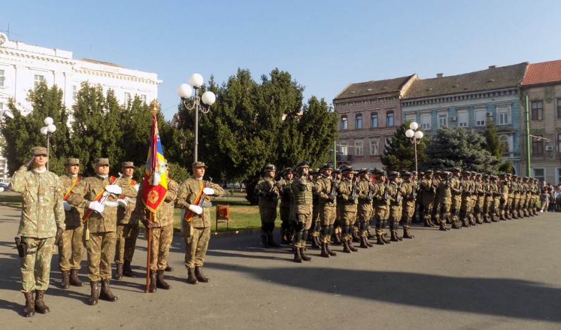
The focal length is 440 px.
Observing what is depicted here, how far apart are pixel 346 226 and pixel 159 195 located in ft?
16.4

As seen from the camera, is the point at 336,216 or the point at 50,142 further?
the point at 50,142

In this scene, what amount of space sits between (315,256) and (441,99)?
131ft

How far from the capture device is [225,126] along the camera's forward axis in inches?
918

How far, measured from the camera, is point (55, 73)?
164 feet

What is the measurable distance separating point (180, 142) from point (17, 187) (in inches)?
845

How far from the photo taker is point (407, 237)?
42.3 feet

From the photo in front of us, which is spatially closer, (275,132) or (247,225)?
(247,225)

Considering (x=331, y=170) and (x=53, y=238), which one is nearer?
(x=53, y=238)

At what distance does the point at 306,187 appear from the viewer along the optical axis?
9.36 metres

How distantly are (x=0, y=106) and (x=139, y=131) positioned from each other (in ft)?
93.3

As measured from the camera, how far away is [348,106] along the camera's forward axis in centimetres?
5159

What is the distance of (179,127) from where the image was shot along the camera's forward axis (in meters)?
26.8

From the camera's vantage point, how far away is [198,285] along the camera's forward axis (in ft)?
23.4

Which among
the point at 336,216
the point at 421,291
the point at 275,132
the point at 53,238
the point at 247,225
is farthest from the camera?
the point at 275,132

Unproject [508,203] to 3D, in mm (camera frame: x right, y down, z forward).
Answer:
(10273, 1724, 19766)

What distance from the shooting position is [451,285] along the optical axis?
716cm

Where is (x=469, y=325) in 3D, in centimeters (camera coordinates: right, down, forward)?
(223, 190, 519)

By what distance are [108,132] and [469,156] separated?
73.7 feet

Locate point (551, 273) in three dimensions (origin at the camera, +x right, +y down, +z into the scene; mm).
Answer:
(4998, 1991, 8094)

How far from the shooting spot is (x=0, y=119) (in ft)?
98.7

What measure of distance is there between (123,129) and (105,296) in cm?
2322

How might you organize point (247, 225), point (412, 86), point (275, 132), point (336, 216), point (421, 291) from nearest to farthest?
1. point (421, 291)
2. point (336, 216)
3. point (247, 225)
4. point (275, 132)
5. point (412, 86)
